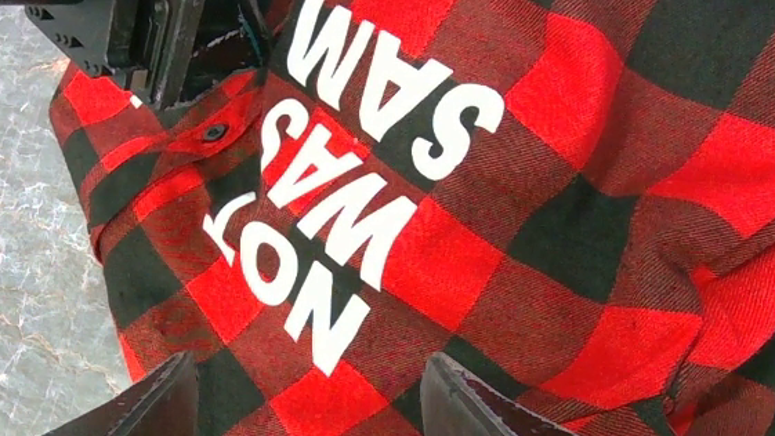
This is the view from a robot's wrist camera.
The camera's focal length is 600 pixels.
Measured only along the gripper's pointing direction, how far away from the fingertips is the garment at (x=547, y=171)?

2.9 inches.

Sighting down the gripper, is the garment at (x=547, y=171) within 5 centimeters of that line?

No.

